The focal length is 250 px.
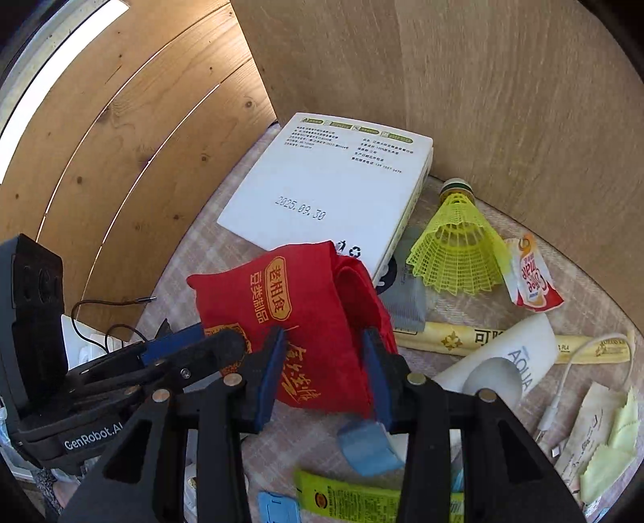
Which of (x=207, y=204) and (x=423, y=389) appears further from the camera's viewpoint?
(x=207, y=204)

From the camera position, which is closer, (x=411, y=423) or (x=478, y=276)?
(x=411, y=423)

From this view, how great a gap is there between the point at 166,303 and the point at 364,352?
24.3 centimetres

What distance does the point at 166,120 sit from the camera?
19.2 centimetres

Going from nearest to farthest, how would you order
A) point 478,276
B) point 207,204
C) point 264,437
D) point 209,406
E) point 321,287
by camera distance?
1. point 209,406
2. point 321,287
3. point 478,276
4. point 264,437
5. point 207,204

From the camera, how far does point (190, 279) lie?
0.15 meters

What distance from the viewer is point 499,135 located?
10.4cm

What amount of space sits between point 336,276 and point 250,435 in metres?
0.16

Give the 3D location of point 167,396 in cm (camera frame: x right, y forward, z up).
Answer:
(-5.1, 6.1, -4.2)

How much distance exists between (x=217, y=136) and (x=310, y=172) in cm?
16.8

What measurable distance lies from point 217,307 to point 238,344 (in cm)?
2.5

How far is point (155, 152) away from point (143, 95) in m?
0.07

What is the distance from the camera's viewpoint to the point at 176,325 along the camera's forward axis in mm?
227

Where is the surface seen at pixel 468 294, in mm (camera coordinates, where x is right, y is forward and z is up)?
(95, 141, -17)

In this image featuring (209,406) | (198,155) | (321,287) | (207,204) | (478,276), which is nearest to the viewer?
(209,406)

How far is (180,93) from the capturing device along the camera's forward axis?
186 mm

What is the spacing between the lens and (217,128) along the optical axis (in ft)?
0.78

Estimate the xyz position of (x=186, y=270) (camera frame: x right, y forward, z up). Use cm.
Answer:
(-15.1, 24.6, -0.3)

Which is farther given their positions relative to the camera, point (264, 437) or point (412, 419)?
point (264, 437)

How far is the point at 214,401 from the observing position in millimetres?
65

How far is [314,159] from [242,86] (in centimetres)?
18.0

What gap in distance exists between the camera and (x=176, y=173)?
22.9 centimetres

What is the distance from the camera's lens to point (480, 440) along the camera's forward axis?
47mm
